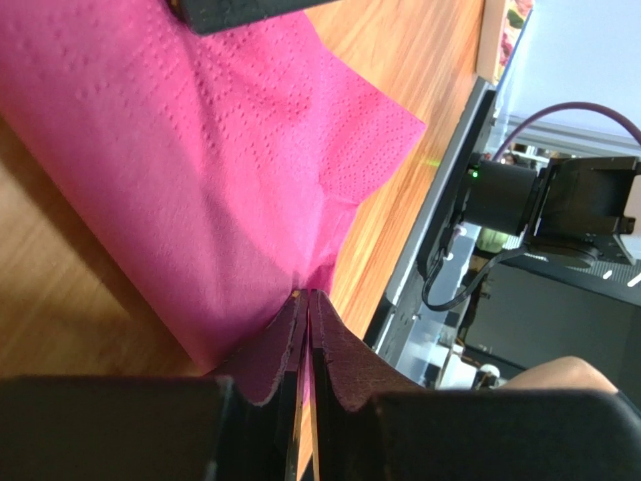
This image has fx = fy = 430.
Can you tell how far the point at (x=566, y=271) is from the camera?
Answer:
approx. 418.2 cm
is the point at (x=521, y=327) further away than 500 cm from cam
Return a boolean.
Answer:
false
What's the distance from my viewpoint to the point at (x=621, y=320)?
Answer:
approx. 397.5 cm
